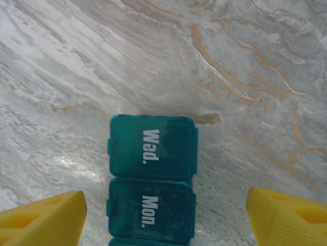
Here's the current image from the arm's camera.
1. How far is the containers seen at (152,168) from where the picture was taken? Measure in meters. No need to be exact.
About 0.09 meters.
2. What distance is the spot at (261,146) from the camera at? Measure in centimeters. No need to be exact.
About 10 centimeters.
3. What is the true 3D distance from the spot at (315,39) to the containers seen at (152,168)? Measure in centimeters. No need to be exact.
About 10 centimeters.
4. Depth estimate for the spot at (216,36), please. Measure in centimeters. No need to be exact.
About 10 centimeters.
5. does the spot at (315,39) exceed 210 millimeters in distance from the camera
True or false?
False.
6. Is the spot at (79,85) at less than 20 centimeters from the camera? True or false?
True.
